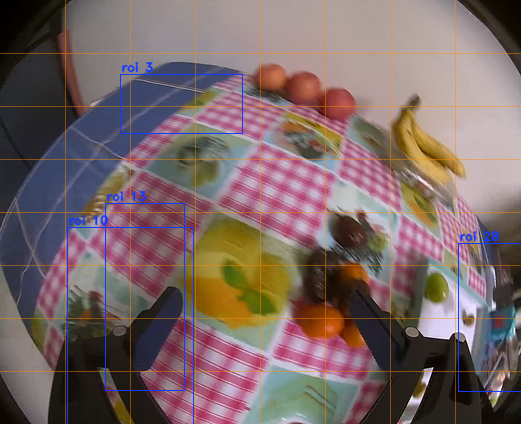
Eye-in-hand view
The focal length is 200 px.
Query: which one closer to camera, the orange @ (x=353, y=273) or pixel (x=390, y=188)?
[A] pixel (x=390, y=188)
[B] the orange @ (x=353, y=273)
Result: B
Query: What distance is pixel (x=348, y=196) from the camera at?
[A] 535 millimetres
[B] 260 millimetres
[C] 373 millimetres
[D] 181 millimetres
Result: B
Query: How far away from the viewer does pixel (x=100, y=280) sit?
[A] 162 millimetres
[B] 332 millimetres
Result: A
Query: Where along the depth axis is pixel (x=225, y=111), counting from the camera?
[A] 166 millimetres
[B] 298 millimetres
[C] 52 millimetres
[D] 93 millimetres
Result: B
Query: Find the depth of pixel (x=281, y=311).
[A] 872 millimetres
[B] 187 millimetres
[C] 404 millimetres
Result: B
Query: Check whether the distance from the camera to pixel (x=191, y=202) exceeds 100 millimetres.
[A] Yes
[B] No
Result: A
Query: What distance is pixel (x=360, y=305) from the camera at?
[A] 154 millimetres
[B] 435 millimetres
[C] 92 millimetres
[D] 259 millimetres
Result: C
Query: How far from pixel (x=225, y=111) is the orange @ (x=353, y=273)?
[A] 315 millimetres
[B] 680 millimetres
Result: A
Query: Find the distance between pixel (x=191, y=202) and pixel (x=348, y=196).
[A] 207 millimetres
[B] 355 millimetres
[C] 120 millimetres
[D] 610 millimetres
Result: A
